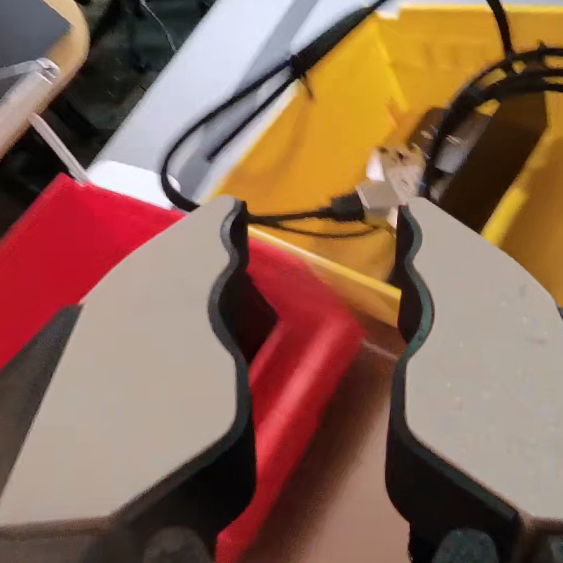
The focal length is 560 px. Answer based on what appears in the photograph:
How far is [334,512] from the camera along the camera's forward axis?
1.127ft

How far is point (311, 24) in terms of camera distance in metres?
0.632

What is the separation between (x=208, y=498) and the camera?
0.074 m

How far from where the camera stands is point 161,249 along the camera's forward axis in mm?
109

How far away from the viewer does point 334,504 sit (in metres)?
0.346

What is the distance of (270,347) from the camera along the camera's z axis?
41.8cm

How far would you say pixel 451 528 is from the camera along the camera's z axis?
7.1 centimetres

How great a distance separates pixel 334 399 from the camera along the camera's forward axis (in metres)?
0.381

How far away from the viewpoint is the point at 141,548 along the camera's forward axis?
6.8cm

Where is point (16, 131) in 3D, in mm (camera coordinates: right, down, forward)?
(-216, -127, 480)

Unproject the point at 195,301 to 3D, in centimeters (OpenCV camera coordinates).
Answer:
(-1.4, 0.3, 9.5)
